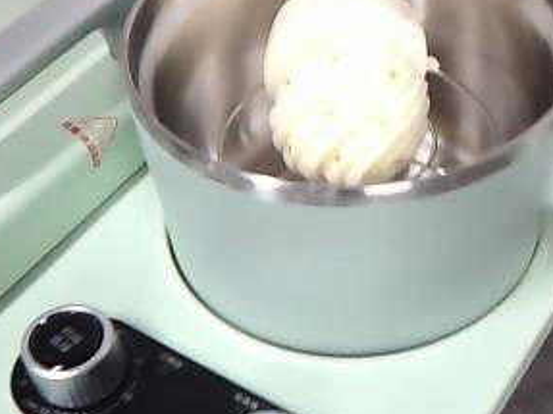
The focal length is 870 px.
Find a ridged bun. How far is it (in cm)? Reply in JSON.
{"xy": [345, 83], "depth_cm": 30.0}
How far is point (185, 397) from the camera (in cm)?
31.3
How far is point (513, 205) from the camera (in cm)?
28.1
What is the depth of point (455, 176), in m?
0.255
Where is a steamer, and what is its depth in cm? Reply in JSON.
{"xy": [345, 274], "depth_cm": 28.4}
